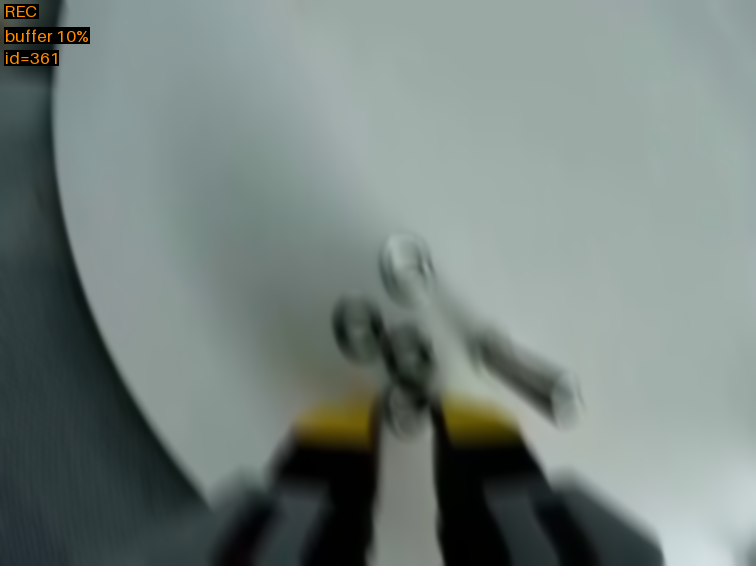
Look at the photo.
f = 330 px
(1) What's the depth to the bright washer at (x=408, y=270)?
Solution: 12.5 centimeters
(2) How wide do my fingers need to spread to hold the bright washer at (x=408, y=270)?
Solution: 1.9 centimeters
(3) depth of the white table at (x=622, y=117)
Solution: 13.2 centimeters
